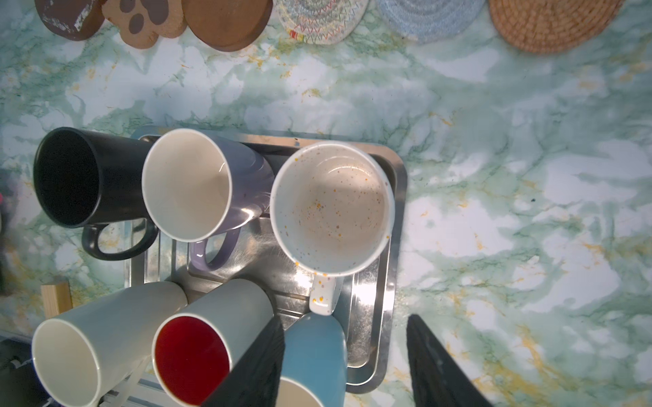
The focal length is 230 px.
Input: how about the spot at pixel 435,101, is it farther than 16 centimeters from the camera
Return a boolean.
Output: True
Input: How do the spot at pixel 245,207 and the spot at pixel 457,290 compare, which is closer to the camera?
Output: spot at pixel 245,207
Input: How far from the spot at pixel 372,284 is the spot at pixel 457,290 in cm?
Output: 9
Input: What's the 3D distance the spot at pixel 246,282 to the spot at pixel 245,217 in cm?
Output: 9
